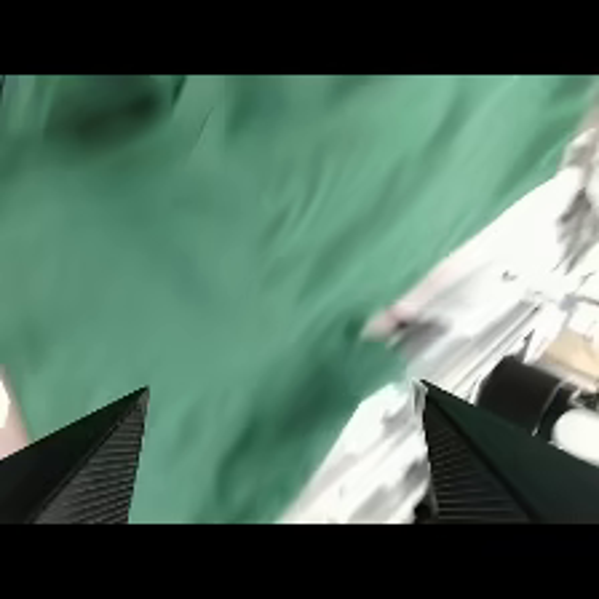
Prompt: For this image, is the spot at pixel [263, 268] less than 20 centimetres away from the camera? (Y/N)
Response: N.

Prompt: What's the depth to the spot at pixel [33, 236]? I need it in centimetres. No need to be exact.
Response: 23 centimetres.

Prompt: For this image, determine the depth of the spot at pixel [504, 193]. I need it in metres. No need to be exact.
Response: 0.60 metres.

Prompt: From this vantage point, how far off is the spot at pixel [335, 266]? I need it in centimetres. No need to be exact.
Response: 41 centimetres.

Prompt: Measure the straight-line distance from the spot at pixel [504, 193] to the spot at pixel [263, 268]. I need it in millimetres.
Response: 351 millimetres.

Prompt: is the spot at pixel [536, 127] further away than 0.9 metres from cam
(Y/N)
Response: N.

